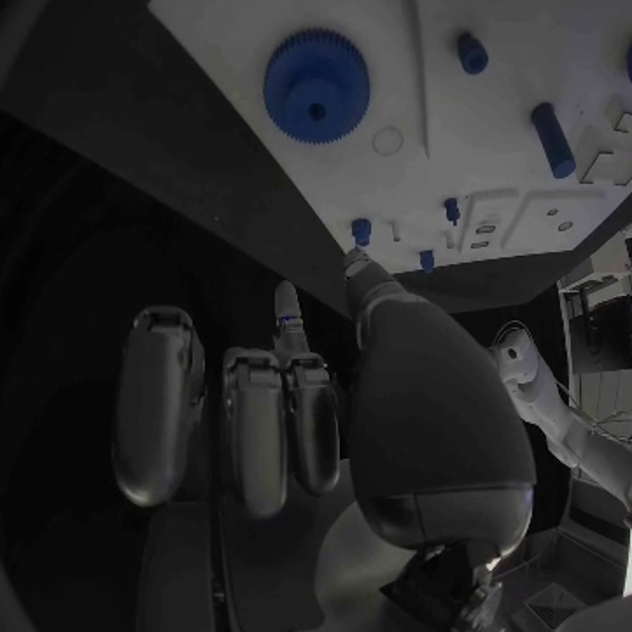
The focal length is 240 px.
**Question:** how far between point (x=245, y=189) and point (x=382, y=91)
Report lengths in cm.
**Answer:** 14.1 centimeters.

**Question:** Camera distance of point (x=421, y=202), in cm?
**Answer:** 21.3 centimeters.

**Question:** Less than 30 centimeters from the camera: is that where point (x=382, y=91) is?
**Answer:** Yes.

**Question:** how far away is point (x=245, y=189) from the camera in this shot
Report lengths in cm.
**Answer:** 20.8 centimeters.

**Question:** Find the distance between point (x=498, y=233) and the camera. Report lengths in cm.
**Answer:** 23.6 centimeters.

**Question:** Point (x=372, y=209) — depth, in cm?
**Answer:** 22.8 centimeters.

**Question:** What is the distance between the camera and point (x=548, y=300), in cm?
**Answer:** 98.4 centimeters.

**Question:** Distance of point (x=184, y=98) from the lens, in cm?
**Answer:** 12.0 centimeters.

